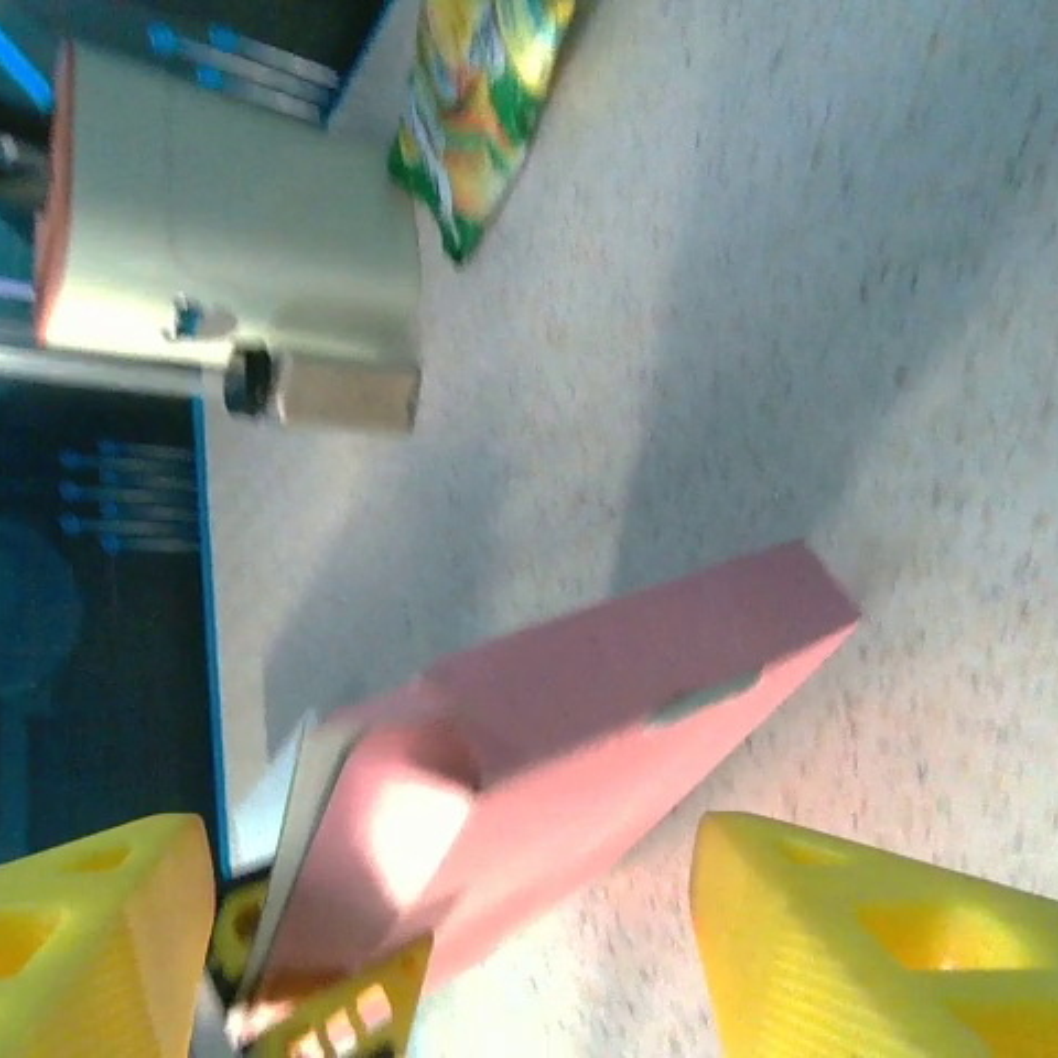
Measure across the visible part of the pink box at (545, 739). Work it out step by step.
Real size ~ 17.7 cm
Opposite edges: (275, 930), (810, 553)
Size in pixels = sqrt((810 - 275)**2 + (930 - 553)**2) = 654 px
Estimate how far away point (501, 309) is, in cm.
44.3
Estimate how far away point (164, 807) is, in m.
0.84
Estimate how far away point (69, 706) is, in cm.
83.2
